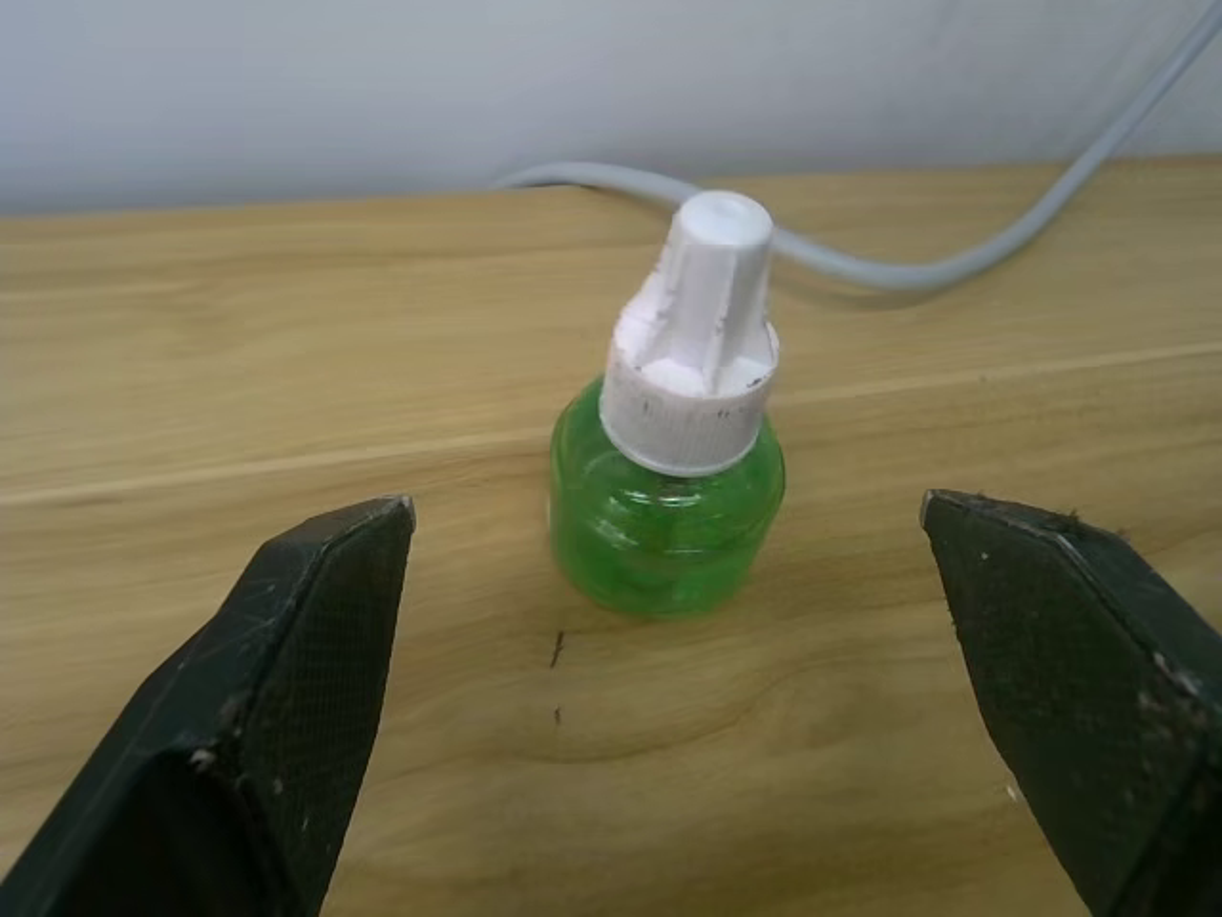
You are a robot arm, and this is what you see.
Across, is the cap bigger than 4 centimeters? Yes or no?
No
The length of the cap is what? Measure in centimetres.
4.1 centimeters
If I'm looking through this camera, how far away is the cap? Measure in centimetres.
9.9 centimeters
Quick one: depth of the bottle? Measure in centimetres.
11.2 centimeters
